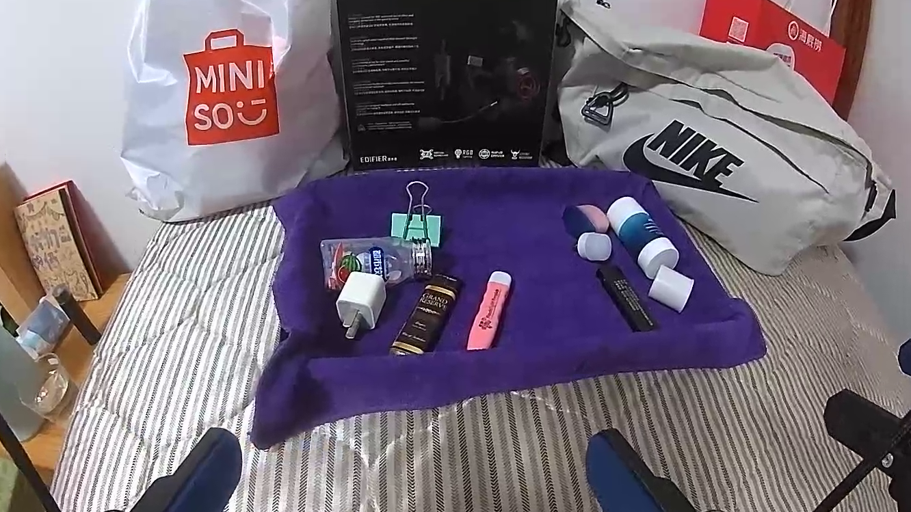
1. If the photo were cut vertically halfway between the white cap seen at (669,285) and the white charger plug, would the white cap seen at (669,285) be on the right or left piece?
Right
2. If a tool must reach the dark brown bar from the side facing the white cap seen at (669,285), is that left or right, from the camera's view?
Right
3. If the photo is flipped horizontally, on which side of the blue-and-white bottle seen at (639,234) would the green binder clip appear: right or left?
Right
